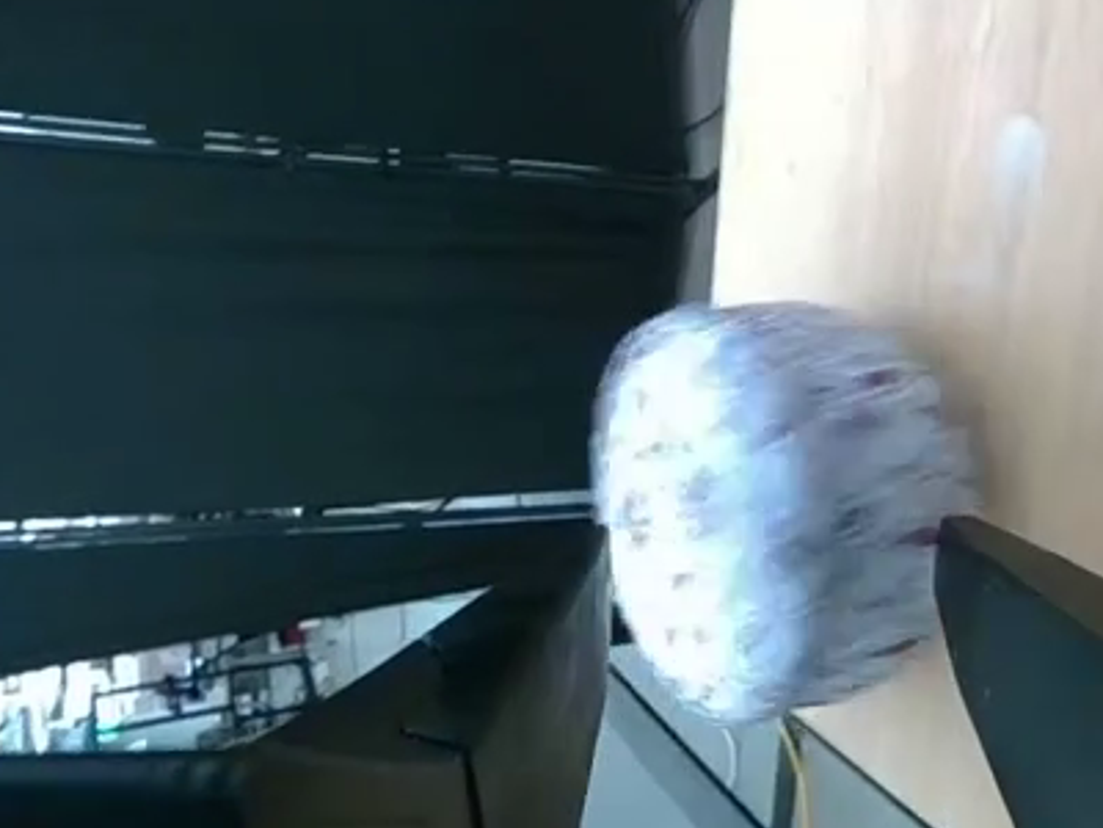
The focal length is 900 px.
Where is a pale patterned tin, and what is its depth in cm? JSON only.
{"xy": [773, 539], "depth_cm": 11.3}
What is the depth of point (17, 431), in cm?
164.4
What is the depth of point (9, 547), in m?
1.774
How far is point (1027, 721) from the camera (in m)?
0.083
